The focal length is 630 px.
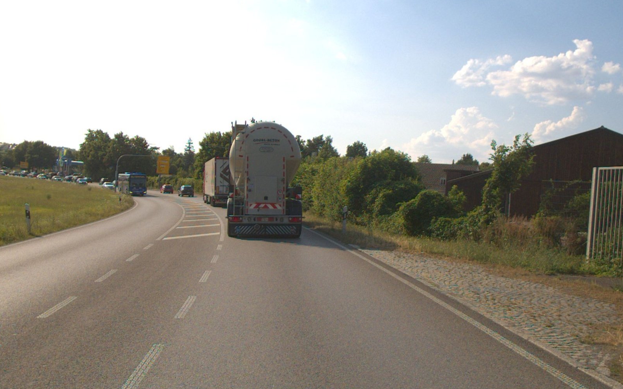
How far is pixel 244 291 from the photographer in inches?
386

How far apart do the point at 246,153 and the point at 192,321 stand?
1375cm

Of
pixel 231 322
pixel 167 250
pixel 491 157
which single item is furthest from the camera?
pixel 491 157

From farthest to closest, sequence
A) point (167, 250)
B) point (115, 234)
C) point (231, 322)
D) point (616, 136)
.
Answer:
point (616, 136) → point (115, 234) → point (167, 250) → point (231, 322)

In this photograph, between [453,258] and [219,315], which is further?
[453,258]

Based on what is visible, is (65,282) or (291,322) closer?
(291,322)

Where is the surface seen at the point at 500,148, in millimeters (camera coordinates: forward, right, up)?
(19763, 5923, 1366)

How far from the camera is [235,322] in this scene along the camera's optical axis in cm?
730

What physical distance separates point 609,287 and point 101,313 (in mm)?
9193

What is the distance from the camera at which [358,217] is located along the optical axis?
29.6 m

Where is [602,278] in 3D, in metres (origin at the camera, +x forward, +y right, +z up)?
(13.62, 6.24, -1.72)

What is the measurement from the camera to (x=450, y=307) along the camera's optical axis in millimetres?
8676

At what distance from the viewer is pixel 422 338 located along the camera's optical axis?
22.1ft

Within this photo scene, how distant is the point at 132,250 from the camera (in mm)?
15928

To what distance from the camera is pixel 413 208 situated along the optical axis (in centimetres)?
2345

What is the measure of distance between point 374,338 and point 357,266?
270 inches

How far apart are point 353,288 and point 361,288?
255 mm

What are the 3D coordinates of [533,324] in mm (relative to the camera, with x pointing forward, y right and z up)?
(7691, 2702, -1512)

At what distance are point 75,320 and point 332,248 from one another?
1096cm

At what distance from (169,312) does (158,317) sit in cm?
40

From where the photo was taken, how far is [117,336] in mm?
6515

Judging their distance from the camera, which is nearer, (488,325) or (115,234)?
(488,325)

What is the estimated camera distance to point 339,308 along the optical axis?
8.49 meters
